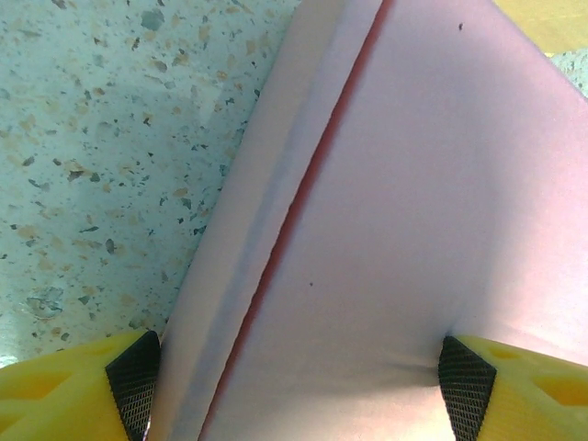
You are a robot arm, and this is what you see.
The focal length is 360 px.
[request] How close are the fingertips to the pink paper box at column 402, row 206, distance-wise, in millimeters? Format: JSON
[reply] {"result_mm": 46}
